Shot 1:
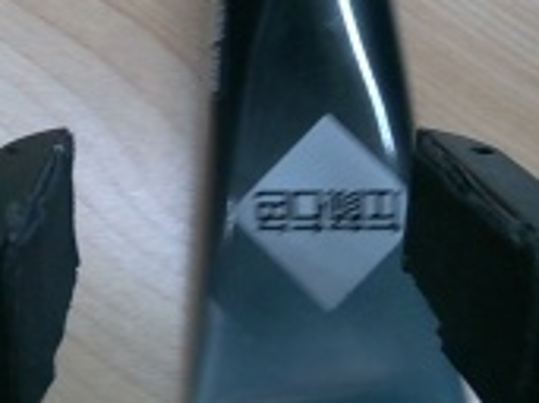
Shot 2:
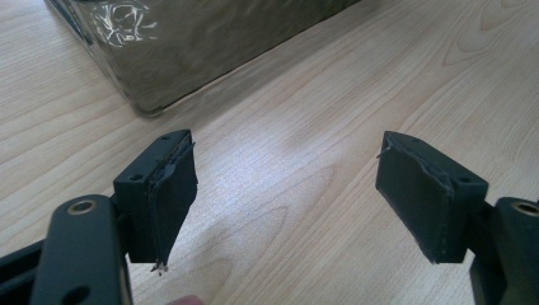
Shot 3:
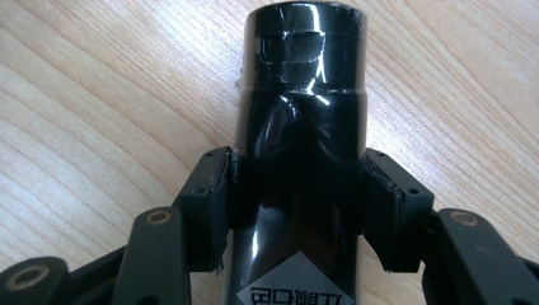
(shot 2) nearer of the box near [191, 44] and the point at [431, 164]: The point at [431, 164]
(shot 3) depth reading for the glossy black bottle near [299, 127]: 72 mm
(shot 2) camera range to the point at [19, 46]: 181 mm
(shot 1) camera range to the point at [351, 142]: 144 mm
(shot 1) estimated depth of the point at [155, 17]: 173 mm
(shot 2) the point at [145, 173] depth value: 74 mm
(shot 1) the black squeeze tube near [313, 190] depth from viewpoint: 144 mm
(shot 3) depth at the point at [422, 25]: 111 mm
